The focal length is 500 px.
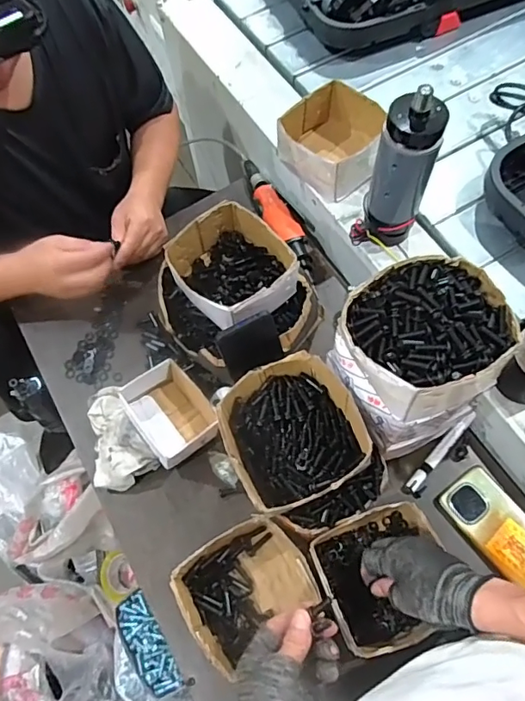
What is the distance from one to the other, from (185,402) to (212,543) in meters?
0.205

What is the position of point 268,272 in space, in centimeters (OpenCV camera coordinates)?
(0.9, -11.2, 72.6)

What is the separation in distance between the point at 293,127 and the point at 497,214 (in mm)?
347

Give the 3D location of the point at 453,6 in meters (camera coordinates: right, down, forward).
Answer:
(0.337, -0.607, 0.889)

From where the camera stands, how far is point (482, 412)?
685 mm

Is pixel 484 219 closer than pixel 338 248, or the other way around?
pixel 484 219

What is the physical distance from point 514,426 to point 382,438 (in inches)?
6.91

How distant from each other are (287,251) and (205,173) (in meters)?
0.833

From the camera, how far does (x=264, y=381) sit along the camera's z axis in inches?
24.32

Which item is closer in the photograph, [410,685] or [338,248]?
[410,685]

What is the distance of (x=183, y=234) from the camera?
699mm

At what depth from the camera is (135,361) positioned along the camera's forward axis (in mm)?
784

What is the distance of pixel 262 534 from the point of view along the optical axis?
0.661 meters

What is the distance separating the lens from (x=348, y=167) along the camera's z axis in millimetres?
791

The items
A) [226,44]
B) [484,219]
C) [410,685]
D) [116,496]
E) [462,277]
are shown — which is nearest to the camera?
[410,685]

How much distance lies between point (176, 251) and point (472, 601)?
0.540 meters

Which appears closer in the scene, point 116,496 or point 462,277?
point 462,277

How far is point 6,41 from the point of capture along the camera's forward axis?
0.492m

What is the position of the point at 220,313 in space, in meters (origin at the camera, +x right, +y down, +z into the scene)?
(-0.056, -0.049, 0.678)

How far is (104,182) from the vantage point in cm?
88.7

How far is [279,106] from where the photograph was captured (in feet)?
2.935

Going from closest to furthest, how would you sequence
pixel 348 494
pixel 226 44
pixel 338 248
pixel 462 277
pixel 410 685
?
pixel 410 685 < pixel 462 277 < pixel 348 494 < pixel 338 248 < pixel 226 44

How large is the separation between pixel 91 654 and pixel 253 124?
3.662ft
